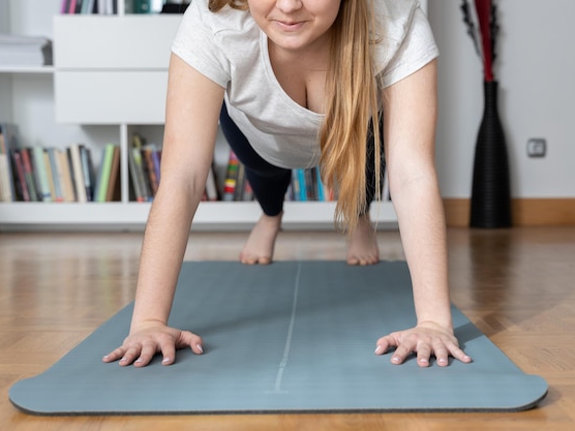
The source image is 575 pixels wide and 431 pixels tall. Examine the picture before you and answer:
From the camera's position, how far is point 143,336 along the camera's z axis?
1.11 m

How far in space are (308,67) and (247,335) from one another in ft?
1.49

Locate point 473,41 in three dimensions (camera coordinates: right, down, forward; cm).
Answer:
(82, -77, 354)

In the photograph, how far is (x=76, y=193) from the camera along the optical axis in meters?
3.43

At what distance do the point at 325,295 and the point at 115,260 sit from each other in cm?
99

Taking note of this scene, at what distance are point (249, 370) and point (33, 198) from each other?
2.61 meters

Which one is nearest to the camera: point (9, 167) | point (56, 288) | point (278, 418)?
point (278, 418)

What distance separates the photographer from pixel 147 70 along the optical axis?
10.6ft

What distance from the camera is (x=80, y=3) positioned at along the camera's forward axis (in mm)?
3302

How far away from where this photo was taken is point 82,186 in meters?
3.41

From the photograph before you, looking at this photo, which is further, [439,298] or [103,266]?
[103,266]

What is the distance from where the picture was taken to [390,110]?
4.14ft

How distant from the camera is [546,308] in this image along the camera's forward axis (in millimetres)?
1579

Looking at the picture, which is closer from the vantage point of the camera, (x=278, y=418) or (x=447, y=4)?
(x=278, y=418)

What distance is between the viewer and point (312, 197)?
11.2 feet

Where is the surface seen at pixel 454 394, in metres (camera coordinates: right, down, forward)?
(0.19, 0.21, 0.93)

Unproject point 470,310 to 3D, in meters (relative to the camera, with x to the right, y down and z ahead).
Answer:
(0.36, 0.19, 1.57)

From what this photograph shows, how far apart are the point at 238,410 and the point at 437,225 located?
0.45 metres

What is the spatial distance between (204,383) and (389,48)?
0.58 m

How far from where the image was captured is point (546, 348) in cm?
122

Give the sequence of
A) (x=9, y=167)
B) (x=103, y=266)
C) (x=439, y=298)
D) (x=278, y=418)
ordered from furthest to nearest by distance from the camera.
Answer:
(x=9, y=167), (x=103, y=266), (x=439, y=298), (x=278, y=418)

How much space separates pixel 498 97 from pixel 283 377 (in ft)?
9.37

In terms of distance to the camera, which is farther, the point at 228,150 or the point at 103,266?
the point at 228,150
